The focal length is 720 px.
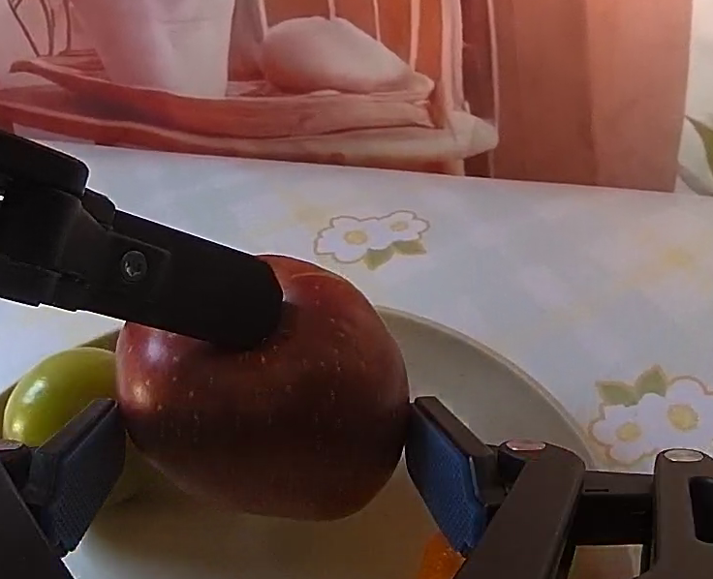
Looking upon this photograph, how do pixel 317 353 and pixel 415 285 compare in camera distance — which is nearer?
pixel 317 353

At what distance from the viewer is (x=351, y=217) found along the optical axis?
303 millimetres

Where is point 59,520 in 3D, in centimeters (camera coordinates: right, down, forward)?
(-4.0, 3.2, 9.0)

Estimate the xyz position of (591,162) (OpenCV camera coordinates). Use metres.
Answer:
(0.142, -0.074, 0.414)

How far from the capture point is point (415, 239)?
11.21 inches

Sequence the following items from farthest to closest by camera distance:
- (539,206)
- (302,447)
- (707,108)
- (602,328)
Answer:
1. (707,108)
2. (539,206)
3. (602,328)
4. (302,447)

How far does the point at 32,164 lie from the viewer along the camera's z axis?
0.076m

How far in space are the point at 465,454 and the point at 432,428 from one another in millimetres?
16

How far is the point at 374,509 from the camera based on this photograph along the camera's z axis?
0.618 ft

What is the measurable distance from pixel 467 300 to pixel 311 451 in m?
0.144

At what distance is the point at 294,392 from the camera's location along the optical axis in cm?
11.8

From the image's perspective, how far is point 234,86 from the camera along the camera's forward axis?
0.436 meters

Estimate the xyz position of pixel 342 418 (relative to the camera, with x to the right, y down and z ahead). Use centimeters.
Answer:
(-0.2, 2.2, 12.0)

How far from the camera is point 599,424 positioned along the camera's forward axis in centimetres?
20.6

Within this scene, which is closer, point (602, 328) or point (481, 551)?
point (481, 551)

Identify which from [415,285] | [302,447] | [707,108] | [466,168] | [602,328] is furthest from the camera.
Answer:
[466,168]

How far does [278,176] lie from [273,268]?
0.709 feet

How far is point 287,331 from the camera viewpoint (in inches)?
4.73

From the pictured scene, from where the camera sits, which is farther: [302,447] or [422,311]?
[422,311]

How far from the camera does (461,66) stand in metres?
0.388

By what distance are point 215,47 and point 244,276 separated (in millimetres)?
348

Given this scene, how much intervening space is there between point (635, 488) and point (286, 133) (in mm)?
387

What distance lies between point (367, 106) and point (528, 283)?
0.202m
